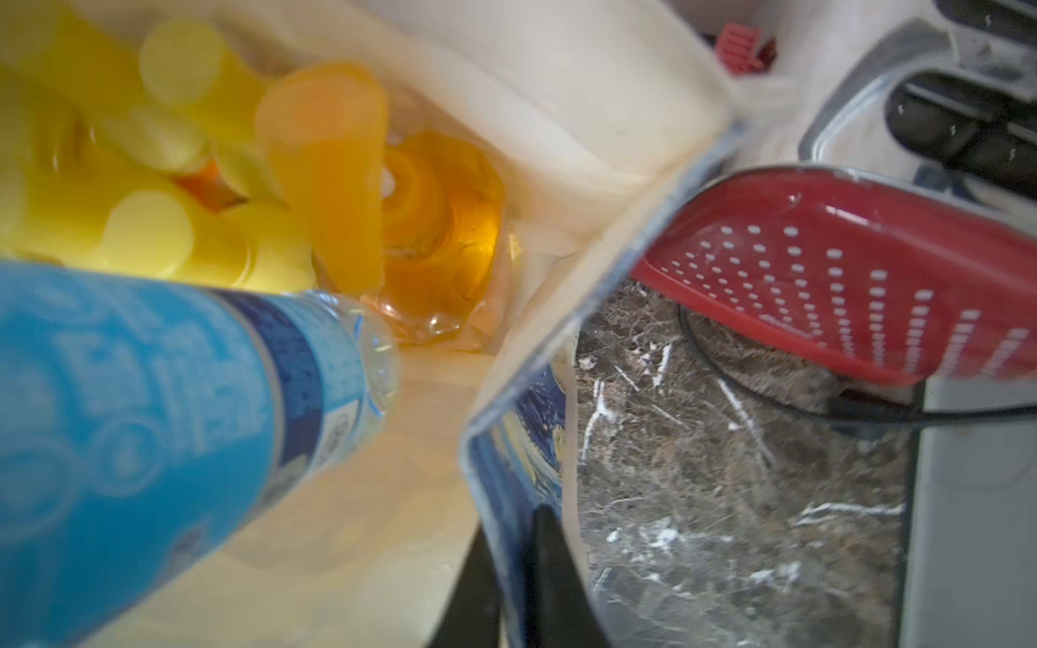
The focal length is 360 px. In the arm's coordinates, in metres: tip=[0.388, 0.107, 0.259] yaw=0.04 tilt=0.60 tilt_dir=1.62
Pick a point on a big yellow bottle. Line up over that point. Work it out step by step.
Big yellow bottle: at (120, 115)
Spot straight below the gripper: (518, 528)
Error right in the picture ~ -0.158 m
Error up in the picture ~ 0.131 m
Picture right, in the arm's axes = (cos(yaw), sin(yaw)) = (cos(0.04), sin(0.04)) = (0.999, 0.040)
Picture up, in the arm's axes = (-sin(yaw), cos(yaw)) = (-0.040, 0.999)
Move = error right * picture right + error up * picture up = -0.158 * (0.999, 0.040) + 0.131 * (-0.040, 0.999) = (-0.163, 0.125) m
New position = tip + move = (0.388, 0.107) + (-0.163, 0.125) = (0.225, 0.232) m
Distance to move = sqrt((-0.163)**2 + 0.125**2) = 0.205 m
Lined up before the move (within 0.02 m)? 0.205 >= 0.02, so no
